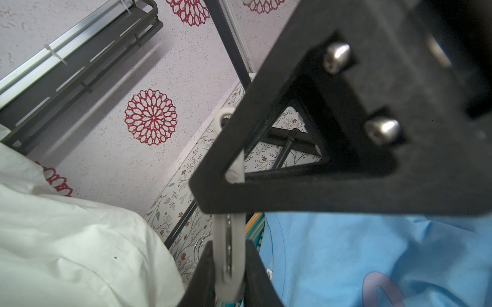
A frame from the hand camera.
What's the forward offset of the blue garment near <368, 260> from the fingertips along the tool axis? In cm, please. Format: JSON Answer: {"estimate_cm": 5.0}
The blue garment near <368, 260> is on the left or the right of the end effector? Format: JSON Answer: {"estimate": "right"}
